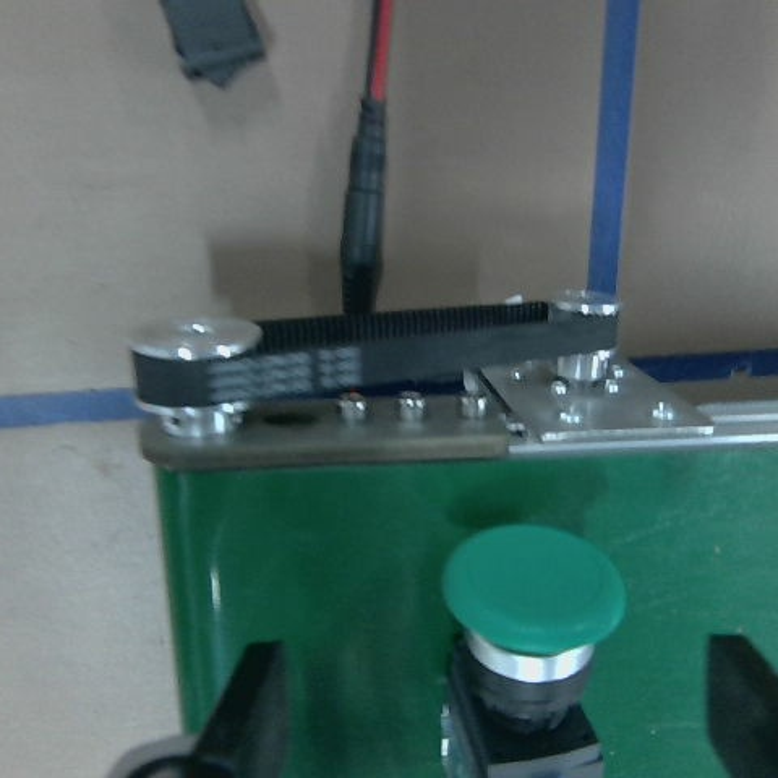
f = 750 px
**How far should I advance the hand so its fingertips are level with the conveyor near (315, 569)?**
1.6 cm.

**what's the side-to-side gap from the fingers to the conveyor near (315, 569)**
4.0 cm to the left.

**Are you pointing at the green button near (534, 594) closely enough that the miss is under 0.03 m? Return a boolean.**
True

